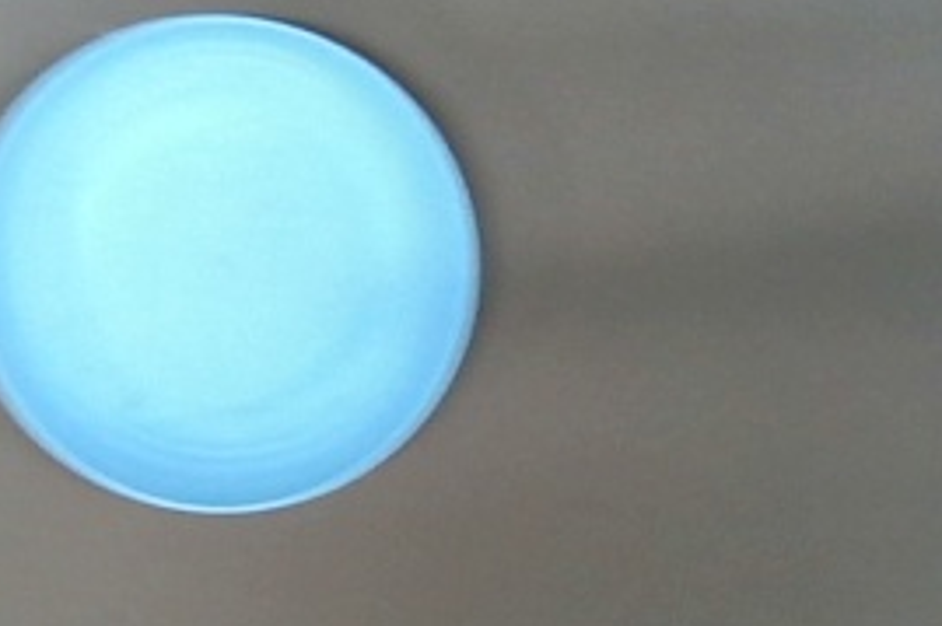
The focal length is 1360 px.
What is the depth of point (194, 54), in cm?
52.5
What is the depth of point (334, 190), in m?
0.538
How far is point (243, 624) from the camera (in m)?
0.584
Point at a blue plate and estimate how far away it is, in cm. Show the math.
Location: (218, 236)
Endpoints: (218, 15), (218, 512)
Size in the image = 512 - 15 = 497 px
True size: about 19.8 cm
Depth = focal length * true size / size in the image = 1360 * 19.8 / 497 = 54.2 cm
